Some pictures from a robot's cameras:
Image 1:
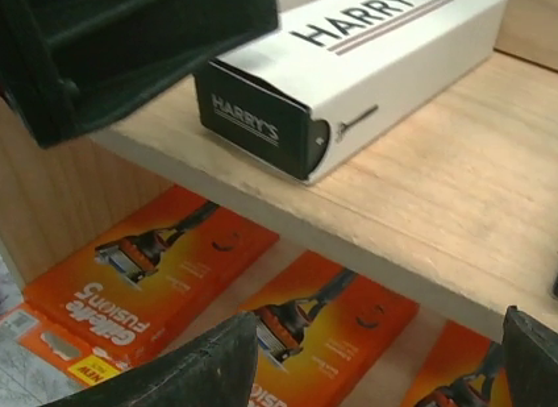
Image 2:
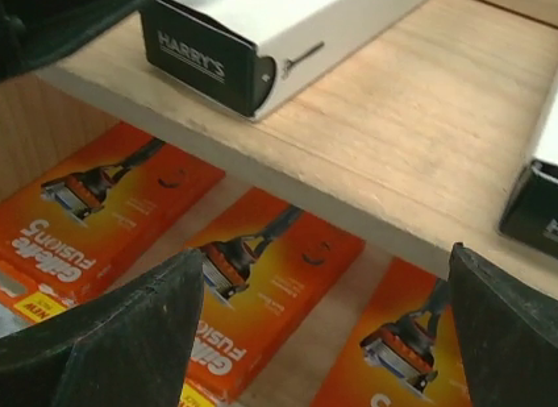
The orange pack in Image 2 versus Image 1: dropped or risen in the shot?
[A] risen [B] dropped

A

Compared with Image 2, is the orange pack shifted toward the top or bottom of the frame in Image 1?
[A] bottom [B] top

A

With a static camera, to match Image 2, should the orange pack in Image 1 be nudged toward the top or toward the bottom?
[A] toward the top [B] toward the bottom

A

